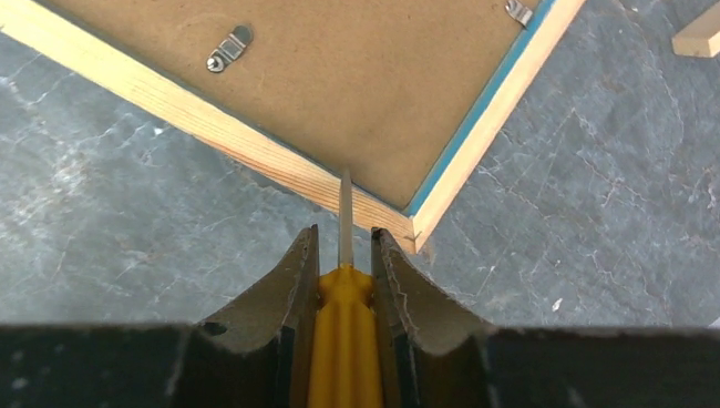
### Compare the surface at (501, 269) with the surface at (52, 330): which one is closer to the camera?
surface at (52, 330)

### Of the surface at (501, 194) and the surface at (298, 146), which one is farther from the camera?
surface at (501, 194)

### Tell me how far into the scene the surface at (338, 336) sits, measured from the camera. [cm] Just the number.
9.9

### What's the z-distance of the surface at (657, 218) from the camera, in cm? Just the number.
34.4

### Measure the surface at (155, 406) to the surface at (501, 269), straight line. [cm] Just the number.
29.2

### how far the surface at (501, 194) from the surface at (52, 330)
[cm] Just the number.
26.8

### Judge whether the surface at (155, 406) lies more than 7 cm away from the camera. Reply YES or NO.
NO

